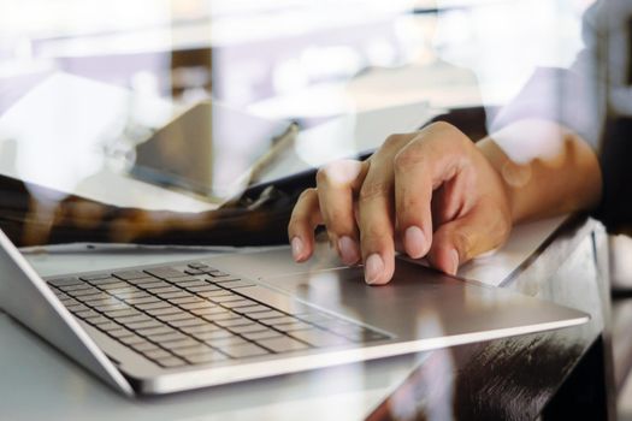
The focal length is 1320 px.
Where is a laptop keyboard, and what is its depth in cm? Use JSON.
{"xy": [198, 315], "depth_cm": 67.2}
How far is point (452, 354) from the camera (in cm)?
64.3
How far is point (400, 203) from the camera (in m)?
0.81
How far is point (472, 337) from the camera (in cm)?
64.9
